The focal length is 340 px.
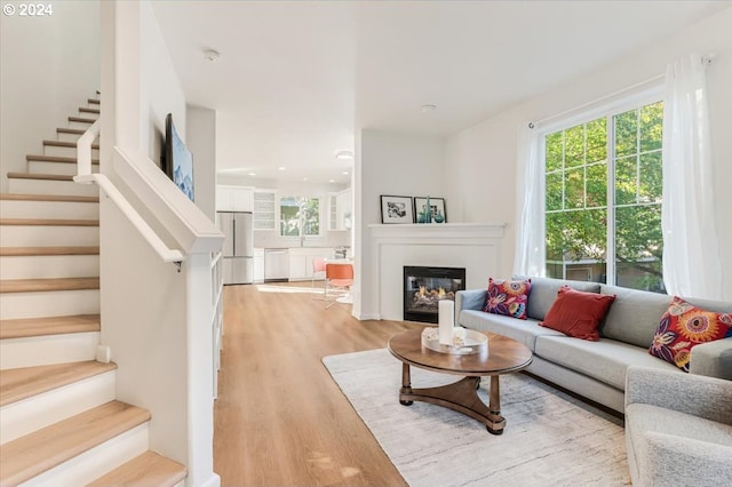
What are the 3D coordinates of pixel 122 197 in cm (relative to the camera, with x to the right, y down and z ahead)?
(-105, -20, 146)

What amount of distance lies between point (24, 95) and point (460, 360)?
392cm

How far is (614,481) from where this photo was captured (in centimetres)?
160

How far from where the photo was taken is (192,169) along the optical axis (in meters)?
3.53

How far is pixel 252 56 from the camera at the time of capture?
9.23 feet

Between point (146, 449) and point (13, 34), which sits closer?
point (146, 449)

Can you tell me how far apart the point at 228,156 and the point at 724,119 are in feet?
21.1

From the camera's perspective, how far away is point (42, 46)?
2955mm

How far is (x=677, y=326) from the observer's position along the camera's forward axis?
6.64 ft

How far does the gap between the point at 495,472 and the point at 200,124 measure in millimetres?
4317

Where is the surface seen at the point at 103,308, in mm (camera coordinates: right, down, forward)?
(-1228, 302, 1584)

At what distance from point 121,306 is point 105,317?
12 centimetres

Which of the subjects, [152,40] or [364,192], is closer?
[152,40]

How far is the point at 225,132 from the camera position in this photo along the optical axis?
4.87m

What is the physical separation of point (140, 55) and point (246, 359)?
2.53 meters

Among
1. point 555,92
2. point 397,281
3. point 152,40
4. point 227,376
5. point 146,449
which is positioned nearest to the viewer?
point 146,449

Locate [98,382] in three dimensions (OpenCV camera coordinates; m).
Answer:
(-1.16, 0.60, 1.47)

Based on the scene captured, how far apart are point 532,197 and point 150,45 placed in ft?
12.0

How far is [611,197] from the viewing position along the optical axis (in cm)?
311

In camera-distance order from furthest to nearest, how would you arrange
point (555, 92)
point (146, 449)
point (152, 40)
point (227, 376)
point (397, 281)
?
point (397, 281)
point (555, 92)
point (227, 376)
point (152, 40)
point (146, 449)

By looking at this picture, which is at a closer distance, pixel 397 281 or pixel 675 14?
pixel 675 14

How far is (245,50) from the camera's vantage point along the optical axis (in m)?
2.72

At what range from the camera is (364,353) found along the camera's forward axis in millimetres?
3363
